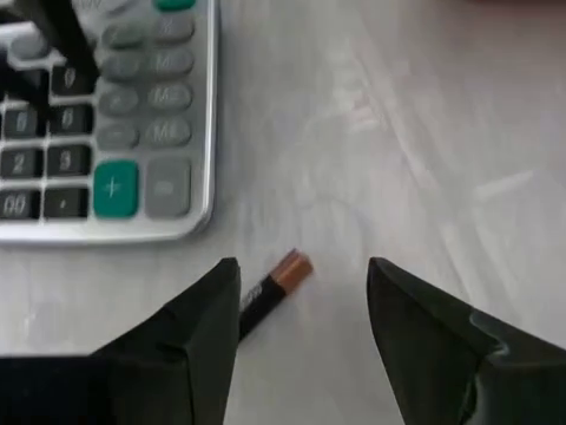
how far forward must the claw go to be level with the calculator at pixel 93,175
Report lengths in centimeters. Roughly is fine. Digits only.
5
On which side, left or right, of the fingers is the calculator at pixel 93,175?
left
